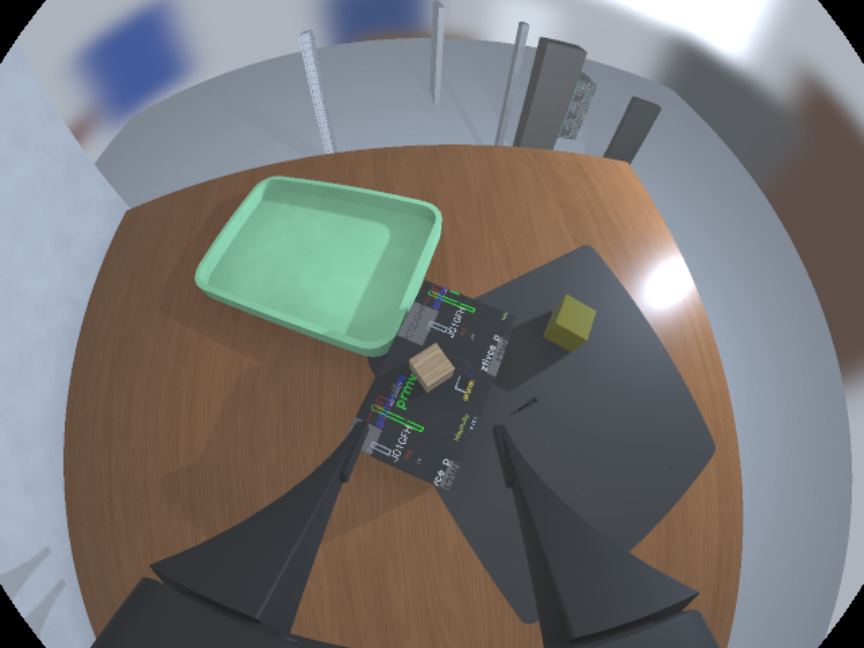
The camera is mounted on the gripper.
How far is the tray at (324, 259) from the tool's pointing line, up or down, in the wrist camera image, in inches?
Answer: up by 2.6
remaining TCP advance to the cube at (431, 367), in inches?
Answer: 3.0
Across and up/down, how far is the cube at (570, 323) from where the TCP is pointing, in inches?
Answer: right by 4.7, then up by 0.4
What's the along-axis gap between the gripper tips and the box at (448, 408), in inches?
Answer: 3.1
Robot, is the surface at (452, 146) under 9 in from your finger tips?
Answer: No
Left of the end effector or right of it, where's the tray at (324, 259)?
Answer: left
